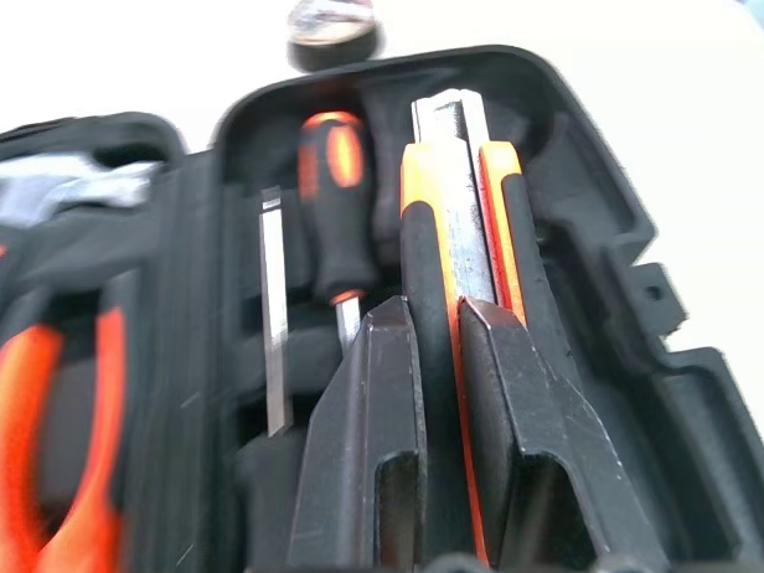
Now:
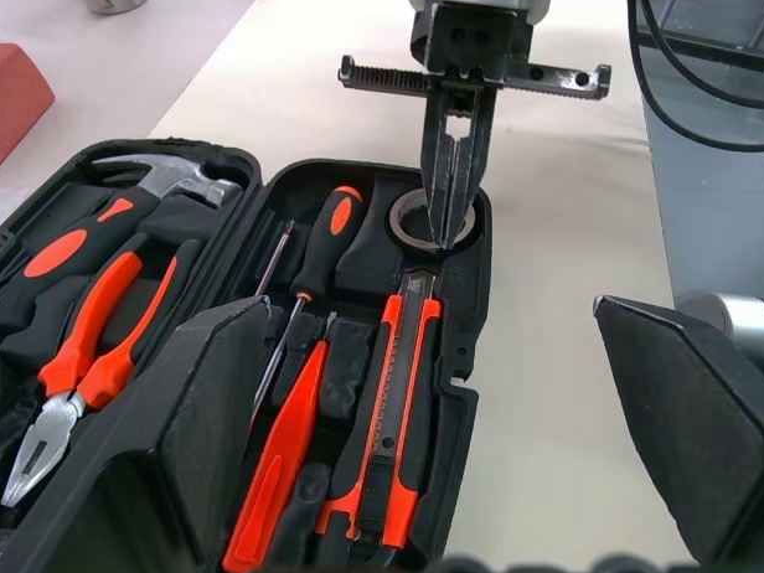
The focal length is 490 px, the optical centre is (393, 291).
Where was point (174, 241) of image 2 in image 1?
[90, 286]
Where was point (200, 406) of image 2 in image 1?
on the gripper
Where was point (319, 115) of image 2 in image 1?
[221, 40]
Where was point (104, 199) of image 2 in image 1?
out of view
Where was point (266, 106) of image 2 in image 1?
[137, 50]
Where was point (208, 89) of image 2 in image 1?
[39, 54]
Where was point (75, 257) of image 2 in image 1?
out of view
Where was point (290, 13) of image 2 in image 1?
out of view
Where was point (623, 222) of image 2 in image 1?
[699, 49]
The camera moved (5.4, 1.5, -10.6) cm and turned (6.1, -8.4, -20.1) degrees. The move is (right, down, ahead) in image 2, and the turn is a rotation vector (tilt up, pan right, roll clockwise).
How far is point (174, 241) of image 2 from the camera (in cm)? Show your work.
In image 1: (90, 286)
Lens distortion: small
With the camera's turn undone = (90, 286) rotated by (-6.1, 8.4, 20.1) degrees = (191, 252)
Disparity in x = 191 − 174 = 17 px
Pixels from centre = 191 − 393 = -202 px
Depth = (focal length × move right − pixels from centre × move ahead) / disparity = (490 × 5.4 − (-202) × (-10.6)) / 17 = (2646 − 2141.2) / 17 = 504.8 / 17 = 29.7 cm
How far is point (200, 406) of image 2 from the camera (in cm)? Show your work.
In image 1: it moves with the camera, so can't triangulate
Depth by eye ≈ 6.8 cm
